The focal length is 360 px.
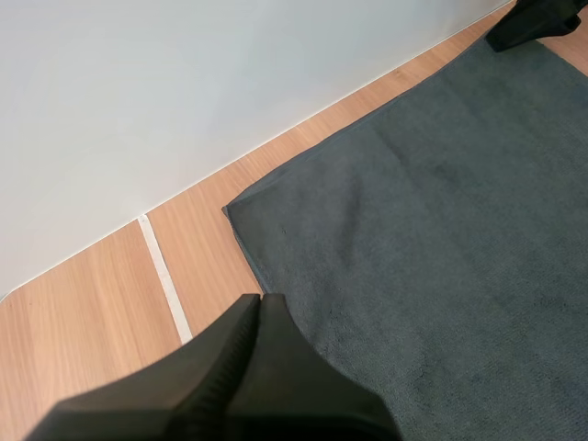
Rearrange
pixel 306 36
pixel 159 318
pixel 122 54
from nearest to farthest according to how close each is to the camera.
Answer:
pixel 122 54 < pixel 306 36 < pixel 159 318

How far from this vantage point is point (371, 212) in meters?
0.353

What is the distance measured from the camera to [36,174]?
0.297 m

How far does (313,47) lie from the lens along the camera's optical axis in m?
0.329

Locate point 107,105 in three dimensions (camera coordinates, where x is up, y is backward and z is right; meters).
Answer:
(0.089, -0.276, -0.151)

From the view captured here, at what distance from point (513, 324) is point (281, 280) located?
203 mm

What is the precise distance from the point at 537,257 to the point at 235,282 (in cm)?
27.5

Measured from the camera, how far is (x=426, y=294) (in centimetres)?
31.4

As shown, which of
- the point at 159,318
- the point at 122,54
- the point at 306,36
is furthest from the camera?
the point at 159,318

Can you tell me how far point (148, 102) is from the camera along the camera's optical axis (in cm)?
29.2

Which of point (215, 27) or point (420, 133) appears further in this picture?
point (420, 133)

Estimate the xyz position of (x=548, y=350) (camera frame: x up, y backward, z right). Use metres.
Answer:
(-0.103, -0.278, 0.195)

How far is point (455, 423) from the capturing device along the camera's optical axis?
27.4 cm

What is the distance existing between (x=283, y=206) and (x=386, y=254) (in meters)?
0.117

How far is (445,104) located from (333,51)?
0.439 ft

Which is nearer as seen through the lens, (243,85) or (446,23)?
(243,85)

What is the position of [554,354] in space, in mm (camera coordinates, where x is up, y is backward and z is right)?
(-105, -276, 198)

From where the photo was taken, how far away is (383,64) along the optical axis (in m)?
0.399

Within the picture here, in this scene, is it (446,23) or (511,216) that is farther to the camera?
(446,23)

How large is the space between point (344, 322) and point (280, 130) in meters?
0.221

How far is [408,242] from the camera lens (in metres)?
0.335

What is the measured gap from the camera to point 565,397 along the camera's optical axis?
0.264 m

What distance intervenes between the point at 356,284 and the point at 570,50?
33.3 centimetres
